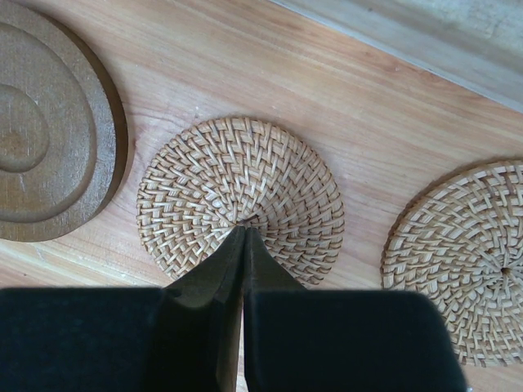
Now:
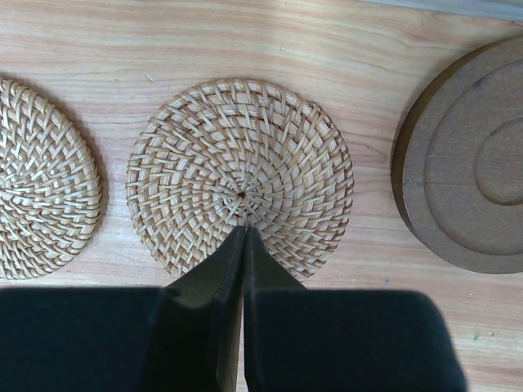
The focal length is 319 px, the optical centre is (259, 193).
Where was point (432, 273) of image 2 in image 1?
out of view
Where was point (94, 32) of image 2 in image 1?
[407, 130]
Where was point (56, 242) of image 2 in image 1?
hidden
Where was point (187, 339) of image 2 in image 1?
on the gripper
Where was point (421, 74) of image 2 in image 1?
out of view
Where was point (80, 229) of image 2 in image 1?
hidden
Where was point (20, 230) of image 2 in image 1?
hidden
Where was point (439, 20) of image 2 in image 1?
out of view
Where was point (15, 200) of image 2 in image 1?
hidden
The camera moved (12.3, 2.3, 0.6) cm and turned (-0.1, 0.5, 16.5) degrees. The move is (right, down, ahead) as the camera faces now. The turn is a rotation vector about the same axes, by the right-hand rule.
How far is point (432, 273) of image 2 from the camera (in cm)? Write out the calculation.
Same point in image 1: out of view, so can't triangulate
Estimated depth ≈ 16.7 cm
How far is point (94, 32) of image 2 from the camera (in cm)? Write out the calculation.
Same point in image 1: (407, 130)
Lens distortion: small
Without the rotation = (407, 130) rotated by (0.1, -0.5, -16.5) degrees = (380, 91)
Shift in x = 380 − 94 = 286 px
Pixels from centre = 380 − 259 = 121 px
Depth = (focal length × move right − pixels from centre × move ahead) ÷ shift = (319 × 12.3 − 121 × 0.6) ÷ 286 = (3923.7 − 72.6) ÷ 286 = 3851.1 ÷ 286 = 13.5 cm
